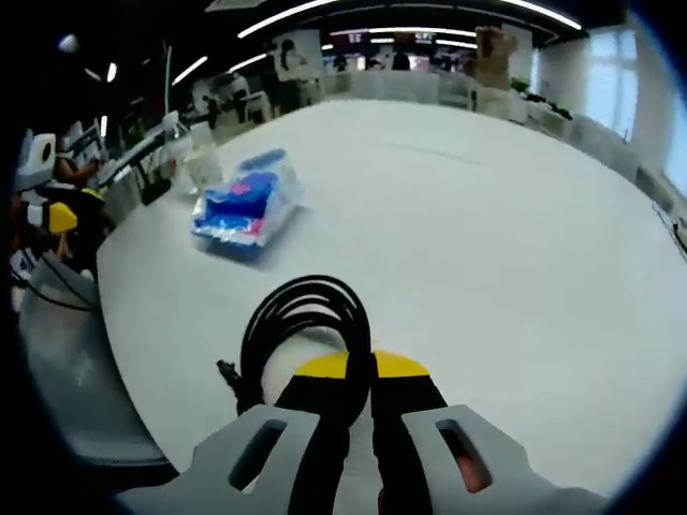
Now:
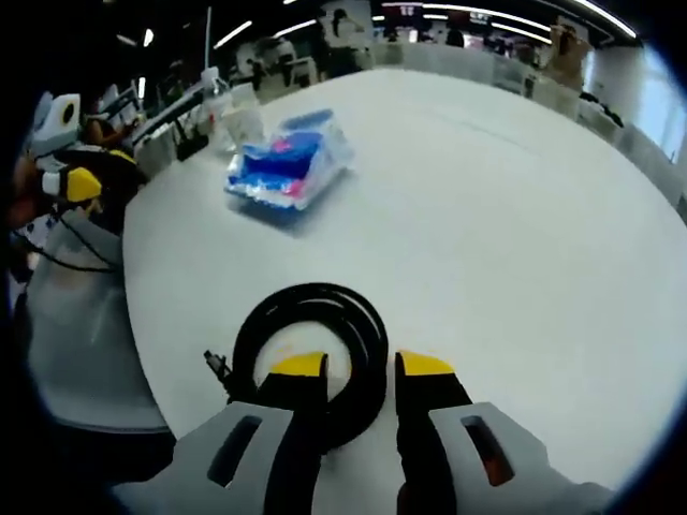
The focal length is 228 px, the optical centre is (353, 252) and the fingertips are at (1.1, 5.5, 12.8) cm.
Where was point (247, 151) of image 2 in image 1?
[209, 195]
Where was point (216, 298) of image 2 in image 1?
[195, 332]
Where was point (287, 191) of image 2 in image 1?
[248, 230]
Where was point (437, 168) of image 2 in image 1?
[384, 194]
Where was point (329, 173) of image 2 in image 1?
[284, 211]
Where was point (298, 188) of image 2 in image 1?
[258, 226]
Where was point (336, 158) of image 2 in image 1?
[289, 197]
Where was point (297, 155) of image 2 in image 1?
[255, 196]
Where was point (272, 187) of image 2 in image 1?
[234, 227]
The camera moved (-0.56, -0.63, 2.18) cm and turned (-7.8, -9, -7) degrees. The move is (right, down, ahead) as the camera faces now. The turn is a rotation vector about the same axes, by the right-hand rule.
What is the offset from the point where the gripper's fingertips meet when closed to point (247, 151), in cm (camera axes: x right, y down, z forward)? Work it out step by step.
In image 1: (209, 195)
Lens distortion: too large to triangulate
Estimated depth ~ 23.8 cm
Right of the camera ~ -13.0 cm
Down from the camera ~ -12.3 cm
Offset = (right, down, depth) - fingertips = (-13.0, -12.3, 23.8) - (1.1, 5.5, 12.8) = (-14.1, -17.8, 11.0) cm
Would the fingertips close on that exact spot? no
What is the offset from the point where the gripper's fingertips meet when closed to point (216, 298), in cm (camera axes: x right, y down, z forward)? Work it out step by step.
In image 1: (195, 332)
Lens distortion: too large to triangulate
Estimated depth ~ 16.6 cm
Right of the camera ~ -11.7 cm
Down from the camera ~ 4.0 cm
Offset = (right, down, depth) - fingertips = (-11.7, 4.0, 16.6) - (1.1, 5.5, 12.8) = (-12.8, -1.5, 3.8) cm
Would the fingertips close on that exact spot? no
